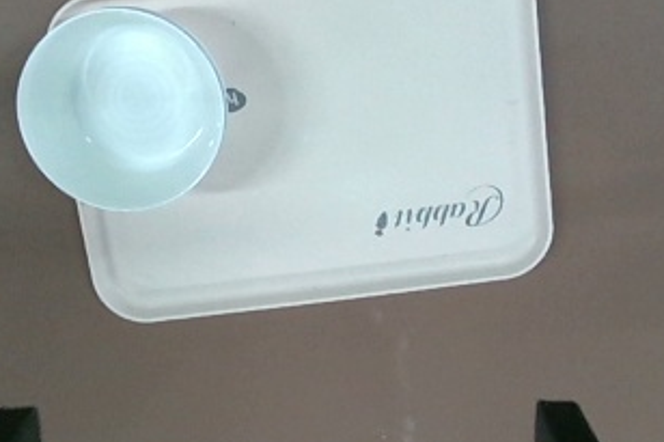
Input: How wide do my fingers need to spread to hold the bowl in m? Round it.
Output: The bowl: about 0.12 m.
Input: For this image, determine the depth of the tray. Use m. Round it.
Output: Roughly 0.54 m.
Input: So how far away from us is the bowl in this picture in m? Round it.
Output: Roughly 0.52 m from the viewpoint.
